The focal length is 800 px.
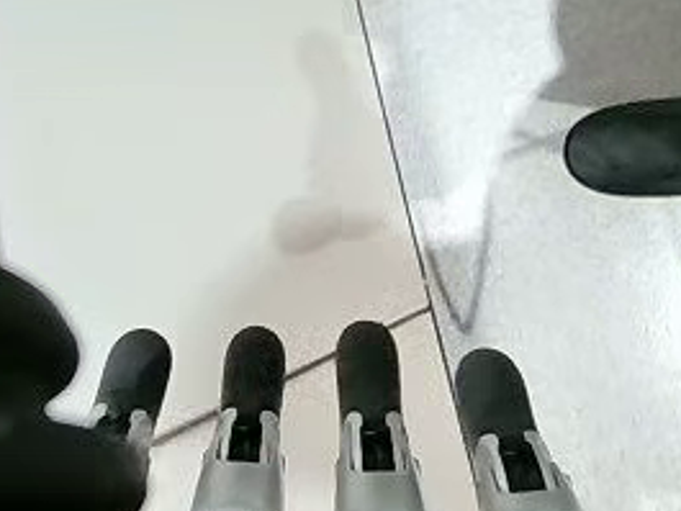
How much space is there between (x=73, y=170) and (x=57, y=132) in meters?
0.012

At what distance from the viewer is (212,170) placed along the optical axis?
298 millimetres

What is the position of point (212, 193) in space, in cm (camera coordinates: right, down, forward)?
(-4.8, -2.3, 29.4)

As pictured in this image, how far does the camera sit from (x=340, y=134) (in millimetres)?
450

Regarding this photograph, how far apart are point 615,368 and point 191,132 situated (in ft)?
1.258

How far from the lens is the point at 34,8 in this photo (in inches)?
8.59

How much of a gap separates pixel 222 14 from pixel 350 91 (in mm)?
160

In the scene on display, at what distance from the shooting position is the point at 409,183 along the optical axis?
0.602 m

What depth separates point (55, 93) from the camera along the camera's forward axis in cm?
22.0

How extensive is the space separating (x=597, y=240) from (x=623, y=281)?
0.032 m

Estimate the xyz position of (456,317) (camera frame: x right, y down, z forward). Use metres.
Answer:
(0.083, 0.044, 0.592)

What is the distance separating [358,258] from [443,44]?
240mm

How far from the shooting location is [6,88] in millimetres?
202

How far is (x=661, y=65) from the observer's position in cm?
56.8

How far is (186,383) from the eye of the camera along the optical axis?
25.8cm

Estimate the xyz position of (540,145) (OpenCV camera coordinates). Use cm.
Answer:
(14.3, -8.0, 58.3)

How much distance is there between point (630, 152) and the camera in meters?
0.561

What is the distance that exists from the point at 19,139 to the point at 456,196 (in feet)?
1.406
